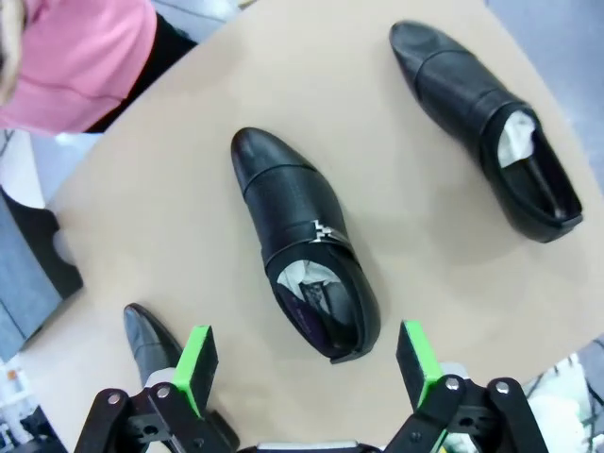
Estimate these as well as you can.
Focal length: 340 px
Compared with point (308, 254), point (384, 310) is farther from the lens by 7.4 cm.
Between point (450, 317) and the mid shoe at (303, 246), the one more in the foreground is the mid shoe at (303, 246).
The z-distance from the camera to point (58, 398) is 59.2 cm.
